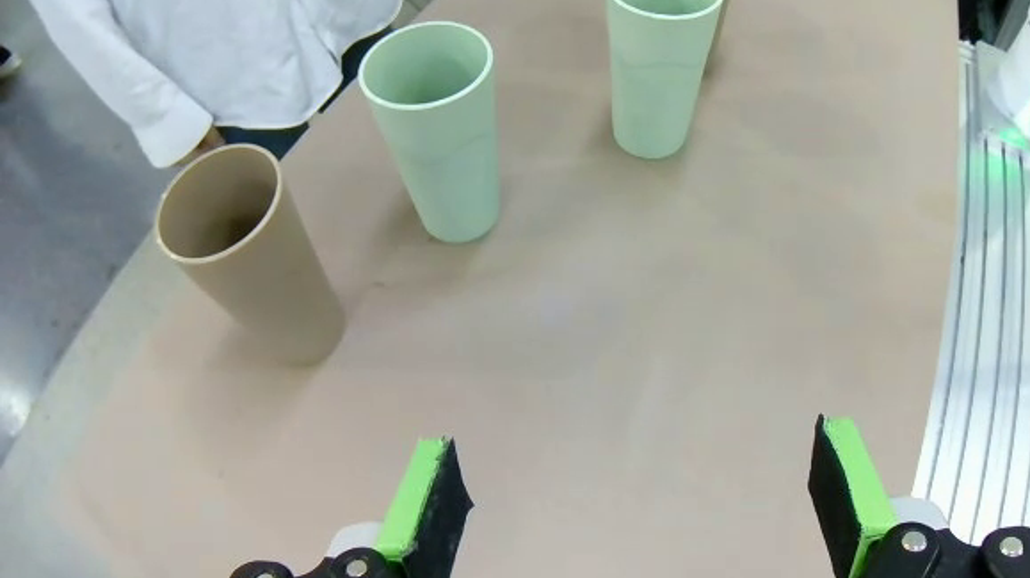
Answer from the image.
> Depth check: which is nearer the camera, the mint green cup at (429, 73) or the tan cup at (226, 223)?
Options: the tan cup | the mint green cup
the tan cup
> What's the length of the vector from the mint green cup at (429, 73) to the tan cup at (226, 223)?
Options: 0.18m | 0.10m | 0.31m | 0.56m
0.18m
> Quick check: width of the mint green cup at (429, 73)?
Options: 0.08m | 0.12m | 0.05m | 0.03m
0.08m
